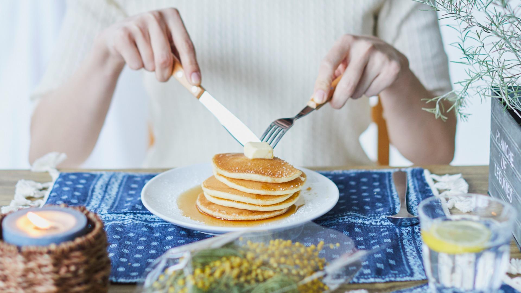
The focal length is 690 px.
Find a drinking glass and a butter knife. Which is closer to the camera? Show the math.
Drinking glass: at (466, 242), depth ≈ 57.3 cm
Butter knife: at (215, 108), depth ≈ 89.2 cm
Comparison: 57.3 < 89.2
Answer: drinking glass
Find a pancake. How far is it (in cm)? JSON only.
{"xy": [254, 207], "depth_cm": 74.6}
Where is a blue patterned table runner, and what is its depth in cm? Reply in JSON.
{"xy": [163, 235], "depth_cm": 74.5}
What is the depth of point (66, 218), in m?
0.59
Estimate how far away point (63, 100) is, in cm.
114.8
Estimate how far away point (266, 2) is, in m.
1.19
